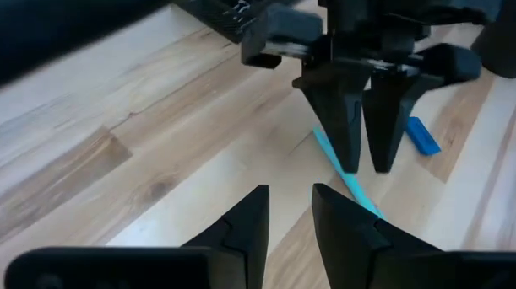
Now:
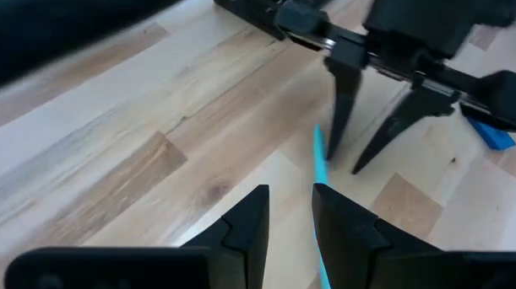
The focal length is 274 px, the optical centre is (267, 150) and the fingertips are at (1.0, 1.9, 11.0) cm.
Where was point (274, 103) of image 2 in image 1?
[226, 102]
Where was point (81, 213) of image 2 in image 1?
[9, 208]
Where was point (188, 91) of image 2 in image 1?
[139, 87]
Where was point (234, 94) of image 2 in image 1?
[186, 92]
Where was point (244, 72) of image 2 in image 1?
[198, 71]
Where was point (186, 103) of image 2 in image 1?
[135, 98]
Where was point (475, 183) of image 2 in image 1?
[406, 184]
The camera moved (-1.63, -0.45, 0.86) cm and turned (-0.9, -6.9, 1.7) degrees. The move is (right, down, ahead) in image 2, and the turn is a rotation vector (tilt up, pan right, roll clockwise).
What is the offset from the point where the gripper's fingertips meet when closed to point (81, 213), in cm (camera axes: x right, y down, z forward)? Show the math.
Match in image 1: (9, 208)
Lens distortion: small
Without the rotation = (9, 208) rotated by (0.9, 6.9, -1.7) degrees = (67, 205)
Shift in x = 67 - 81 = -14 px
Pixels from centre = 67 - 267 = -200 px
Depth = (focal length * move right - pixels from centre * move ahead) / shift = (274 * (-1.63) - (-200) * 0.86) / (-14) = (-446.62 - (-172)) / (-14) = -274.62 / (-14) = 19.6 cm
Right of the camera: about -13.5 cm
Down from the camera: about 4.6 cm
From the fingertips = (right, down, depth) - fingertips = (-13.5, 4.6, 19.6) - (1.0, 1.9, 11.0) = (-14.5, 2.7, 8.6) cm
If I closed now, would that point be between the fingertips? no
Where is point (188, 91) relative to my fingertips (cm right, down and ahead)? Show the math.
Match in image 1: (139, 87)
Lens distortion: small, but the parallax is too slight for a reliable depth
Depth: about 25.9 cm
Right of the camera = (x - centre x) * depth / focal length = (188 - 267) * 25.9 / 274 = -7.5 cm
Down from the camera = (y - centre y) * depth / focal length = (91 - 150) * 25.9 / 274 = -5.6 cm
From the fingertips = (right, down, depth) - fingertips = (-7.5, -5.6, 25.9) - (1.0, 1.9, 11.0) = (-8.5, -7.5, 14.9) cm
If I closed now, would that point be between the fingertips? no
